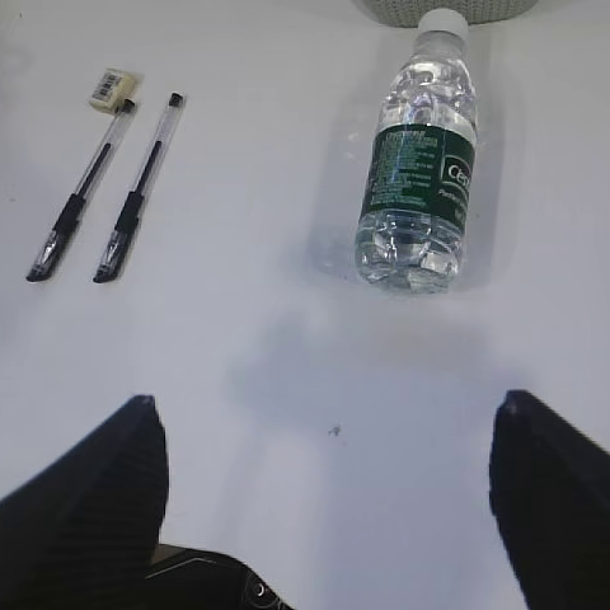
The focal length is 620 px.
Prompt: If a finger tracing straight across the picture must touch the bottle located at (420, 178) before the pens located at (80, 191), does it start from the right or left?
Response: right

Prompt: Nudging the bottle located at (420, 178) sideways with fingers on its left side in the camera's view: away from the gripper or toward the gripper?
Response: away from the gripper

Prompt: If this photo were cropped to just its left half, would most of the pens located at (80, 191) survive the crop?
Response: yes

